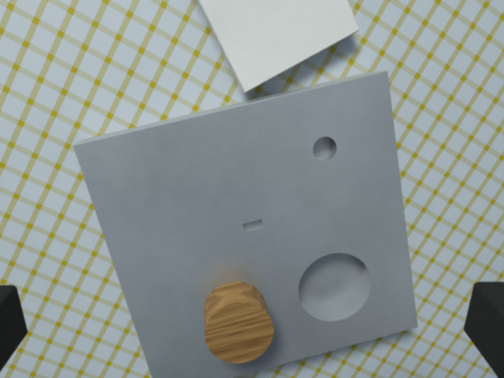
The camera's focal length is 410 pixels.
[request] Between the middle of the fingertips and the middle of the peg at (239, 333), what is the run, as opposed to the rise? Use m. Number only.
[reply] 0.068
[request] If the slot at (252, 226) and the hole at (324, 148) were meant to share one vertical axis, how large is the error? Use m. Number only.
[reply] 0.054
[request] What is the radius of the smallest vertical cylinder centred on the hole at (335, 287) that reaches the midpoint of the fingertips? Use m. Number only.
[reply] 0.087
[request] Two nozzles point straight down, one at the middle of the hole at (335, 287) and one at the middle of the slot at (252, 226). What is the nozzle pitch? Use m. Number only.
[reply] 0.060
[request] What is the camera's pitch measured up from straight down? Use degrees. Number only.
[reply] 17
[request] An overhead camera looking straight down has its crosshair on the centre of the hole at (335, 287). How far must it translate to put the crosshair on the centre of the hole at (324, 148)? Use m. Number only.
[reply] 0.079
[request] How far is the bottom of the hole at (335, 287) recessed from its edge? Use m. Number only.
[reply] 0.012
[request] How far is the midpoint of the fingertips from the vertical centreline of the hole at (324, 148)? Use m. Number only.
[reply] 0.058
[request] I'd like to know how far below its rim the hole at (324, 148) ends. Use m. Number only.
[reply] 0.010
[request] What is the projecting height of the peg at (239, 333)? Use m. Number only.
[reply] 0.022
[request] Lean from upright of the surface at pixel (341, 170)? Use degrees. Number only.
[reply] 90
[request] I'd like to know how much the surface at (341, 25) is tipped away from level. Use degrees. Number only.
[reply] 0
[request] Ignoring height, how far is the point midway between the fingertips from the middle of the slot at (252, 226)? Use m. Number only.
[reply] 0.027
